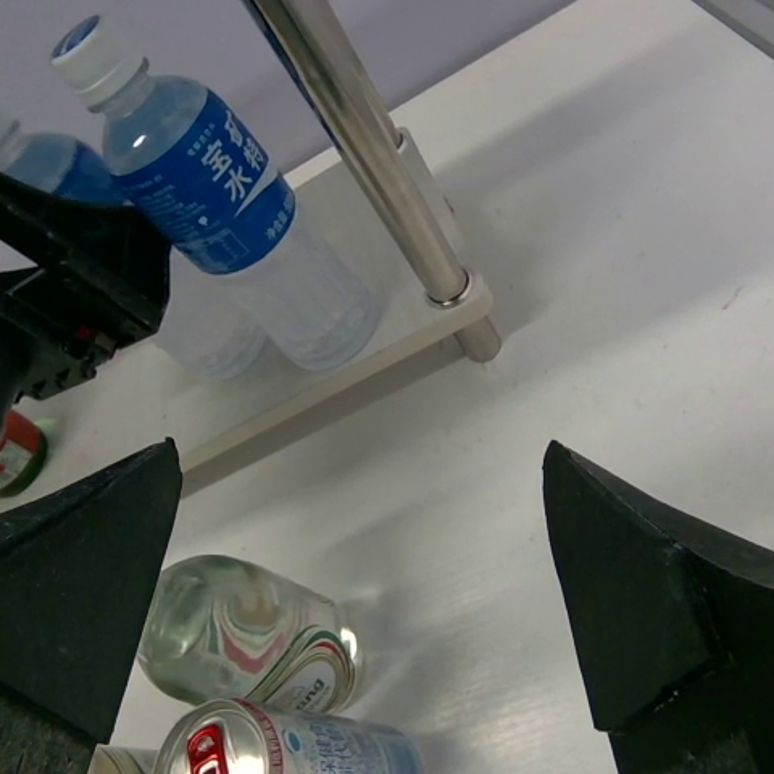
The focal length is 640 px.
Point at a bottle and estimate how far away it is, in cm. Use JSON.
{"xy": [179, 152], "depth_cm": 26.5}
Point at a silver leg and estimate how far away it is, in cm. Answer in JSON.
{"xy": [305, 31], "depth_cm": 24.1}
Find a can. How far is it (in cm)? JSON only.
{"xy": [233, 734], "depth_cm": 22.1}
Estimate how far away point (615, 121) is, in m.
0.47
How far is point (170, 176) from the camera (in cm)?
26.9
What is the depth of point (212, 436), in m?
0.40
